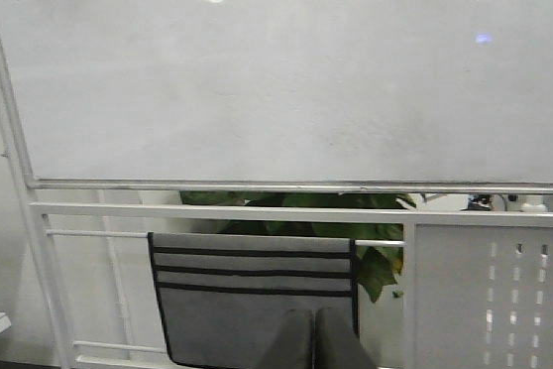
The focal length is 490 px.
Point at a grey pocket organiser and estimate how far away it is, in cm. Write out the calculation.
Pixel: (253, 297)
Edge pixels: (158, 302), (355, 305)
Apparent span = √((355 − 158)² + (305 − 302)²) = 197 px
Physical span ≈ 40.4 cm
Depth = focal length × physical span / apparent span = 490 × 40.4 / 197 = 100.5 cm
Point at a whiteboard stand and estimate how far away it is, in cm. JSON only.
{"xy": [292, 89], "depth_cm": 80.0}
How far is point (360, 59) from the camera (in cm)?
75.6
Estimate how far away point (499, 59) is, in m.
0.719
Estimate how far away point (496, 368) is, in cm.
87.3
